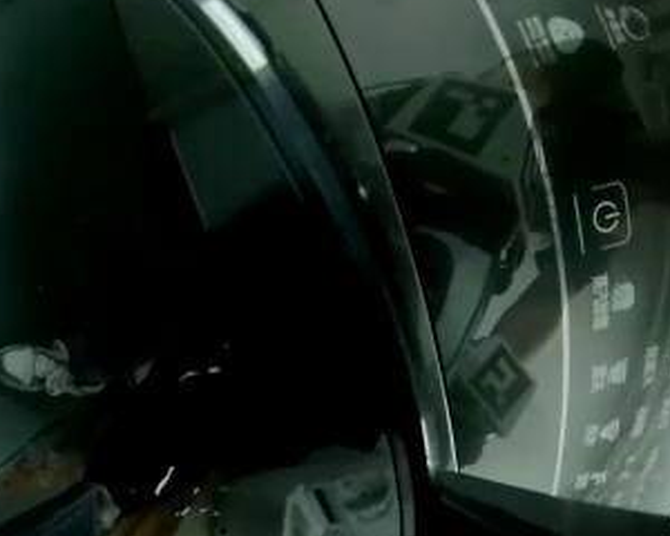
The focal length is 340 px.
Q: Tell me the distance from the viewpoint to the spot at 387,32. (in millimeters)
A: 91 millimeters
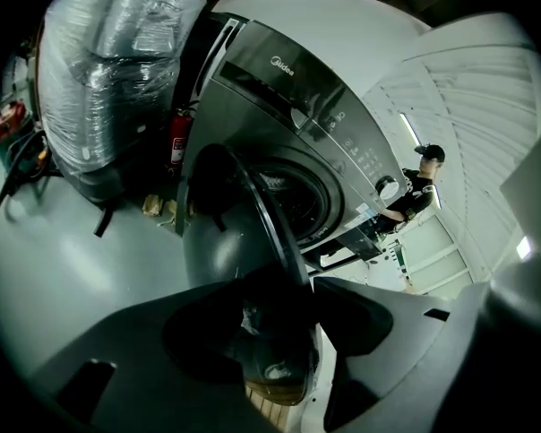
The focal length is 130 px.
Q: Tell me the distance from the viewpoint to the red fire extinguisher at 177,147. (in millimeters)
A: 637 millimeters
